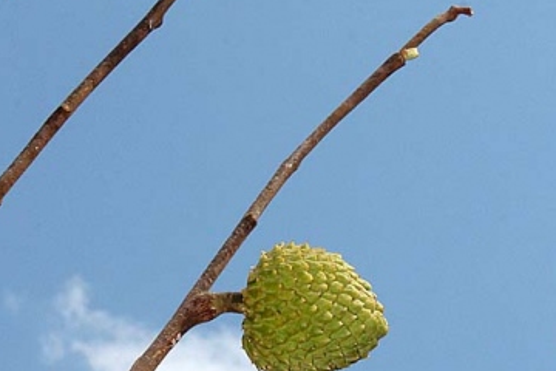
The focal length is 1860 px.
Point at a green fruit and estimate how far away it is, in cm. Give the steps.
Pixel: (308, 313)
Edge pixels: (243, 294), (385, 334)
Apparent size = √((385 - 243)² + (334 - 294)²) = 148 px
Real size ≈ 5.1 cm
Depth = focal length × real size / apparent size = 1860 × 5.1 / 148 = 64.1 cm
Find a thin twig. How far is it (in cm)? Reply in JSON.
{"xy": [93, 79], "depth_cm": 64.2}
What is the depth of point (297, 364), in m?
0.641
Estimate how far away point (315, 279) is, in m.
0.642
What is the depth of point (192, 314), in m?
0.608
